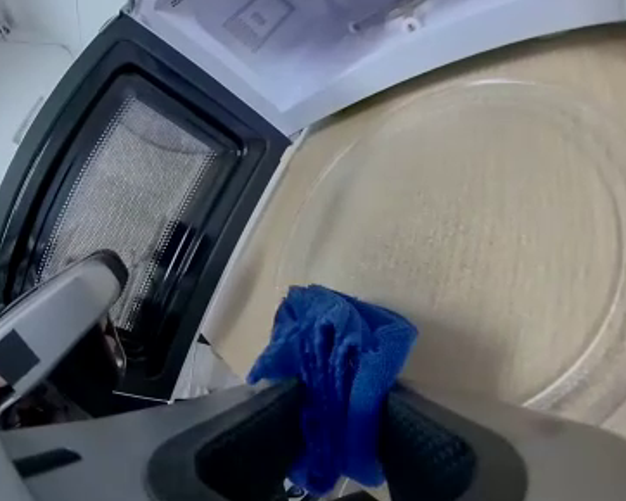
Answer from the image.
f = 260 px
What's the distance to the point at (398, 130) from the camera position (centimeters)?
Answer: 19.6 centimeters.
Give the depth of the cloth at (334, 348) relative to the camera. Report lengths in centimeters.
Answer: 9.9 centimeters.
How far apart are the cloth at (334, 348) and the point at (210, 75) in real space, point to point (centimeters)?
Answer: 28.9 centimeters.
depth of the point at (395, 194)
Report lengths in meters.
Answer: 0.169 meters.
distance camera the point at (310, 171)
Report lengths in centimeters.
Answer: 27.0 centimeters.
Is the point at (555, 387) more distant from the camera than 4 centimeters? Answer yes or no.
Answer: Yes.
